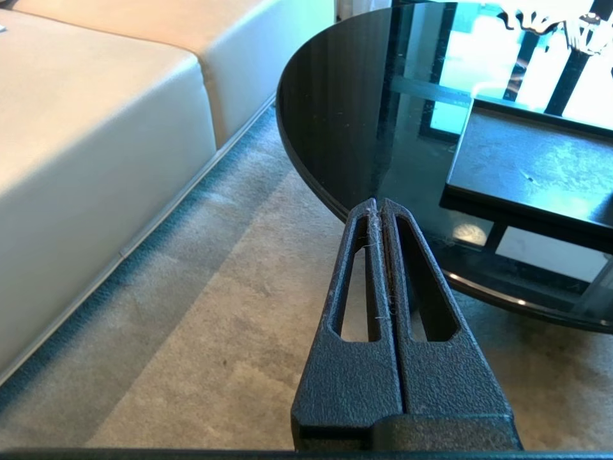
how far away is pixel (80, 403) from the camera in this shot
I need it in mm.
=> about 819 mm
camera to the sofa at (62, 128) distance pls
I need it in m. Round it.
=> about 0.70 m
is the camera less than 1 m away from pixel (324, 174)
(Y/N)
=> Y
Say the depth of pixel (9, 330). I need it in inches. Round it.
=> about 27 in
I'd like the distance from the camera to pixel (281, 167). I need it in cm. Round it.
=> about 130 cm
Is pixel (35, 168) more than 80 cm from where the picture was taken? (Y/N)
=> N
